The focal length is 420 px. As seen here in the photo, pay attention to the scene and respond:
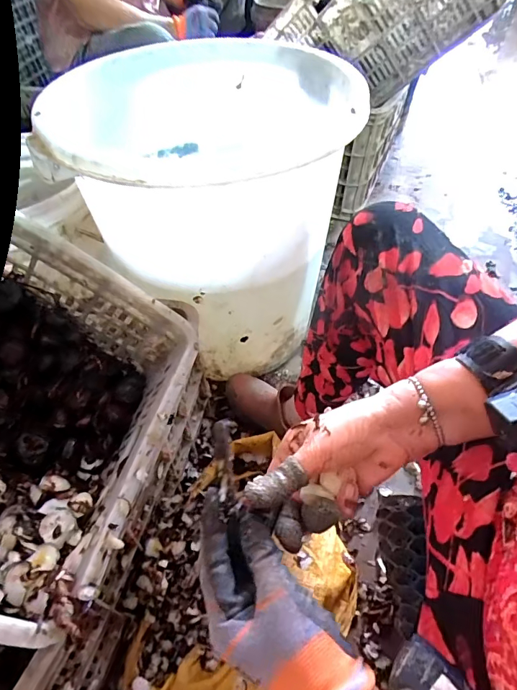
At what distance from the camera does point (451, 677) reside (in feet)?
0.79

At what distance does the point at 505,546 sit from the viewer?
28.2cm

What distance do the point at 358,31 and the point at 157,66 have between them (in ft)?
1.63

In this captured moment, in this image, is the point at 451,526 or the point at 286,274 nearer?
the point at 451,526

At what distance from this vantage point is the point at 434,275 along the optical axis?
1.374 feet

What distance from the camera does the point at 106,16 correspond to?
1.09m

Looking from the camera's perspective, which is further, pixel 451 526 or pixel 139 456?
pixel 139 456

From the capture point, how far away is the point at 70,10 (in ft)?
3.54

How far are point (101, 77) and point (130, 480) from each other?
675mm

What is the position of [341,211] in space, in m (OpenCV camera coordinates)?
(0.245, -0.393, 1.238)

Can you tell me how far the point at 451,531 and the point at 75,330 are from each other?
0.51 metres

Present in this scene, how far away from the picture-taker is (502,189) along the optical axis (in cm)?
137.1

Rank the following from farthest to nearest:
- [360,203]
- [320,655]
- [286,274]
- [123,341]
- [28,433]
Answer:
[360,203] → [286,274] → [123,341] → [28,433] → [320,655]

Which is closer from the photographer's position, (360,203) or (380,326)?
(380,326)

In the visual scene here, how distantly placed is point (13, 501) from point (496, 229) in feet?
4.42

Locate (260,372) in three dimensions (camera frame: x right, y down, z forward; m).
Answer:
(0.004, 0.055, 0.856)

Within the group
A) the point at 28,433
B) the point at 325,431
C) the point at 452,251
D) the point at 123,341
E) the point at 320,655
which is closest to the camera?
the point at 320,655

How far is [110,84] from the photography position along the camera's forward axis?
2.409ft

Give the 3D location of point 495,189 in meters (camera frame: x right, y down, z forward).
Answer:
(0.777, -0.512, 1.381)

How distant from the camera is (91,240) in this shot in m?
0.74

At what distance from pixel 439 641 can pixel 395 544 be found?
0.14 meters

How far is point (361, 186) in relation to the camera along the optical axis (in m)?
1.17

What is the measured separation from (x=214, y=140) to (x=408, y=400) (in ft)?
2.48
